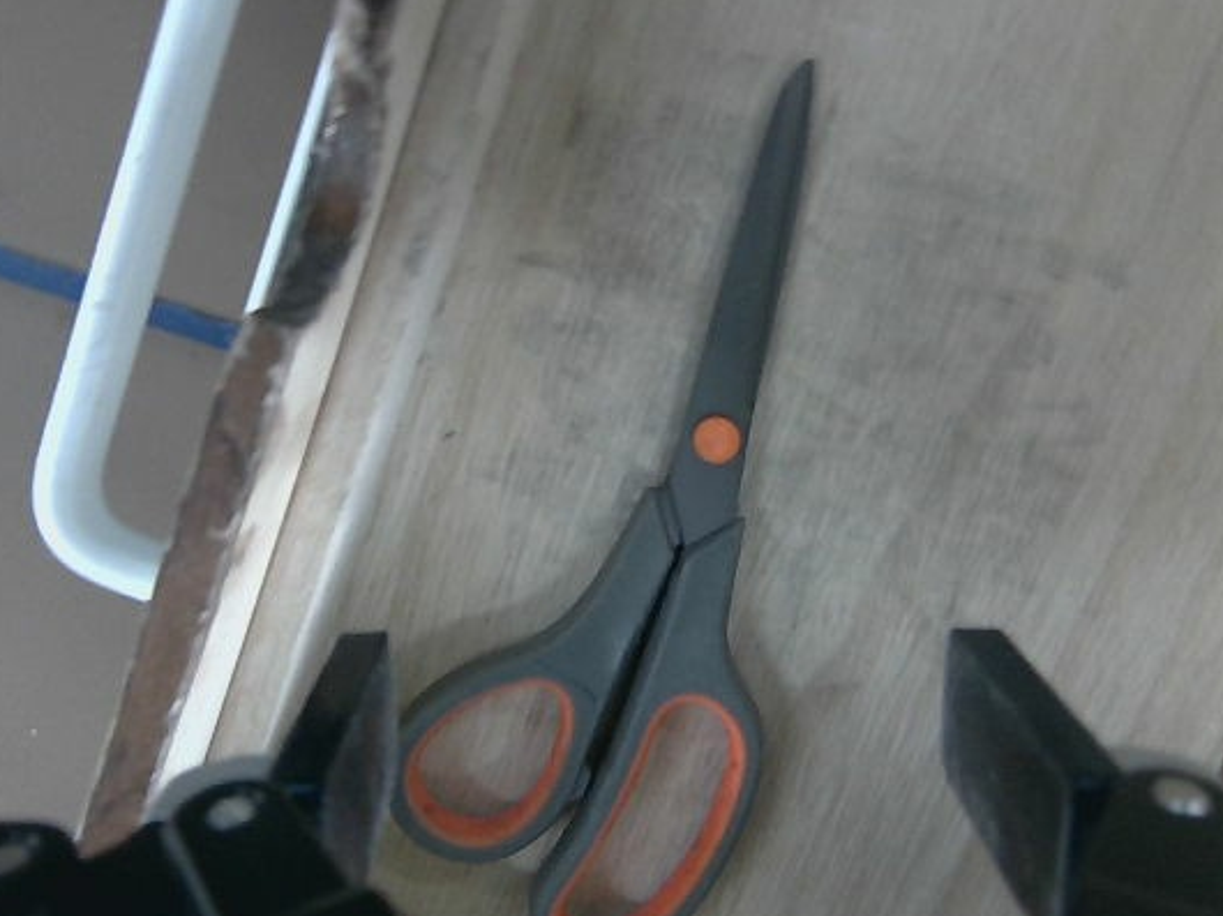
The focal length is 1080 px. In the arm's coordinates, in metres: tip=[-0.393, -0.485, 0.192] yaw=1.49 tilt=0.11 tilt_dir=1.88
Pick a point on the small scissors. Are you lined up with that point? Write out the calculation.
Small scissors: at (638, 651)
Going straight down, the gripper lands at: (617, 517)
Offset right in the image ≈ 0.004 m
Offset up in the image ≈ -0.028 m
Image right, in the arm's axes = (cos(yaw), sin(yaw)) = (cos(1.49), sin(1.49)) = (0.081, 0.997)
Image up, in the arm's axes = (-sin(yaw), cos(yaw)) = (-0.997, 0.081)
Move = offset right × image right + offset up × image up = 0.004 × (0.081, 0.997) + (-0.028) × (-0.997, 0.081) = (0.028, 0.002) m
Target = tip + move = (-0.393, -0.485) + (0.028, 0.002) = (-0.365, -0.483) m
Length of the move = √(0.028² + 0.002²) = 0.028 m
Lined up (within 0.02 m)? 0.028 ≥ 0.02, so no
